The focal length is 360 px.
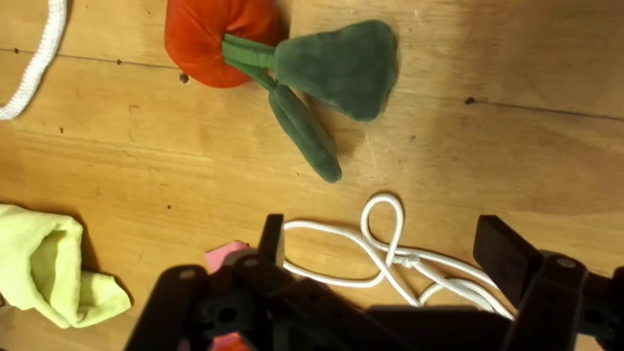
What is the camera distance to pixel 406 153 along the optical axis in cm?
28.2

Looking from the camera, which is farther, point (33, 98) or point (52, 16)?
point (33, 98)

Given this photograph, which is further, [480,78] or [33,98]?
[33,98]

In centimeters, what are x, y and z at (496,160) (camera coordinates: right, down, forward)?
(13.5, -1.3, 26.4)

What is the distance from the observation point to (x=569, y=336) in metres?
0.077

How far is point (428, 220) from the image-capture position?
0.964ft

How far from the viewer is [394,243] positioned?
0.981 ft

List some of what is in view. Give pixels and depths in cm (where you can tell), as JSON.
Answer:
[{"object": "white rope", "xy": [409, 262]}, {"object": "yellow-green cloth", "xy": [64, 287], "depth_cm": 41.2}]

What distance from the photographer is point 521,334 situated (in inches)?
2.97

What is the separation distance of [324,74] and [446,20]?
9.1 centimetres

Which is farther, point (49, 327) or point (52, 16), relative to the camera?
point (49, 327)

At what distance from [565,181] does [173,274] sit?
0.267m

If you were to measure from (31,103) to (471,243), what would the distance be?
1.533ft

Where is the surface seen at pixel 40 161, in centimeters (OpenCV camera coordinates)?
(-31.6, -1.9, 41.5)

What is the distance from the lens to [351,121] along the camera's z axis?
0.287m

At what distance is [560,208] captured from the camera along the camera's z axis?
261mm

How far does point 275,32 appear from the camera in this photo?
27.0 cm
